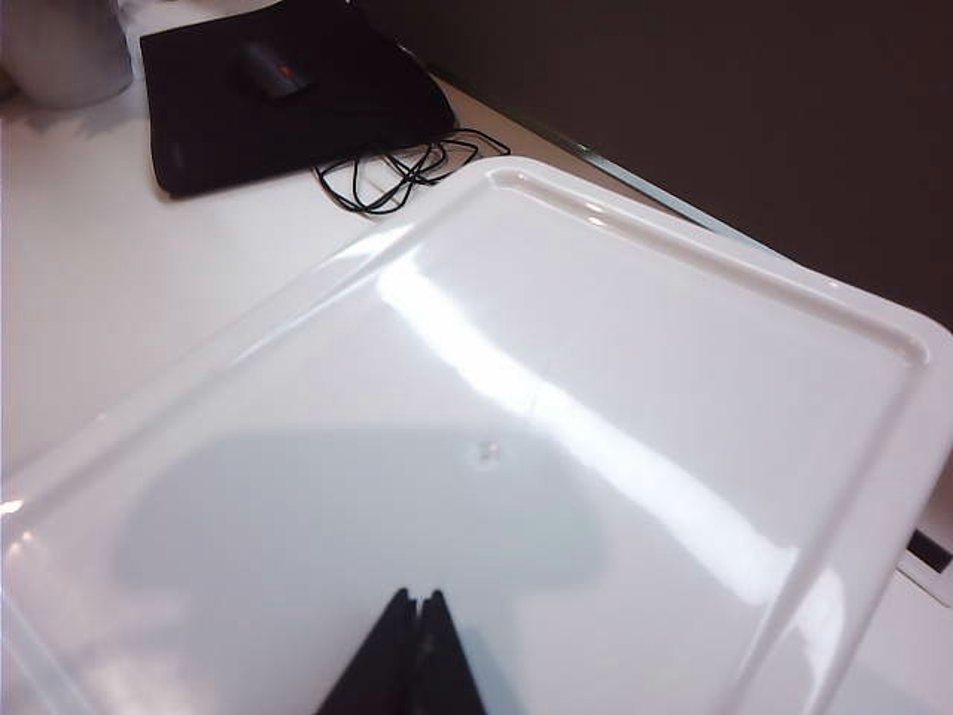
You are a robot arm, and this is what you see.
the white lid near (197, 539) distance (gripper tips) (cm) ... 4.4
